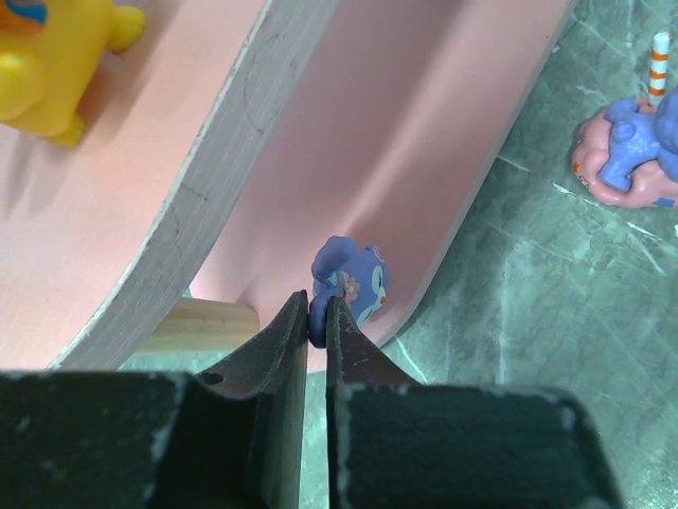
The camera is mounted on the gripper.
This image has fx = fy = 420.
Looking at the spot at pixel [595, 60] and the lilac toy at [355, 281], what sits nearer the lens is the lilac toy at [355, 281].
The distance between the camera and the spot at pixel [650, 186] comes out to 181 millimeters.
The distance between the camera and the spot at pixel [156, 228] comes out to 73 millimeters.
Out of the spot at pixel [611, 190] and the spot at pixel [558, 161], the one further from the camera is the spot at pixel [558, 161].
The distance of the spot at pixel [595, 60] from the lilac toy at [355, 281] is about 191 millimeters.
